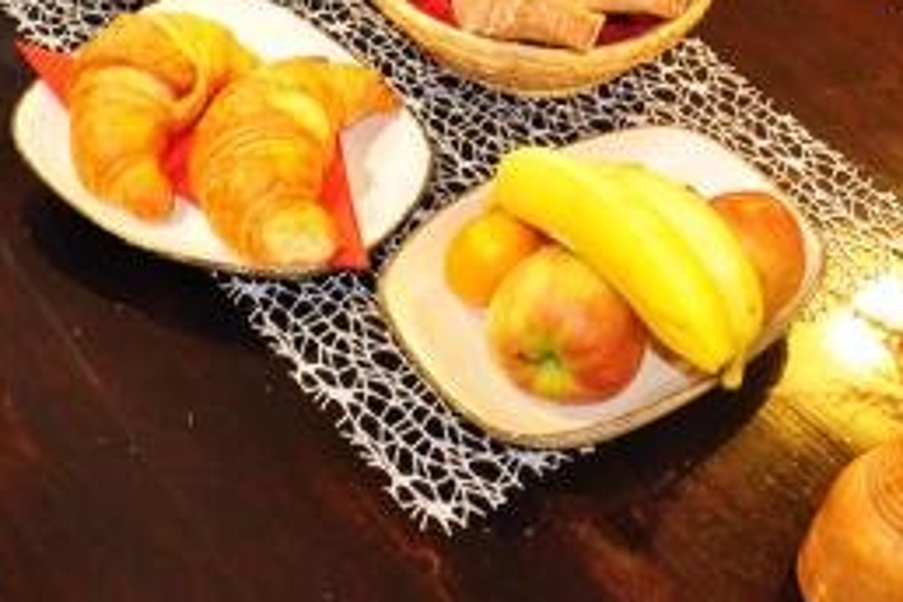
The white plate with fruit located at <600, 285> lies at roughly 99.4 cm from the camera.
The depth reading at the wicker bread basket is 115.4 cm.
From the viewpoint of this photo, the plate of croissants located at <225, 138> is 110.5 cm away.
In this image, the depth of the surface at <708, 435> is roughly 105.1 cm.
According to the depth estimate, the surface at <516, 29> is 116.2 cm from the camera.
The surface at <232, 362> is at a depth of 108.0 cm.
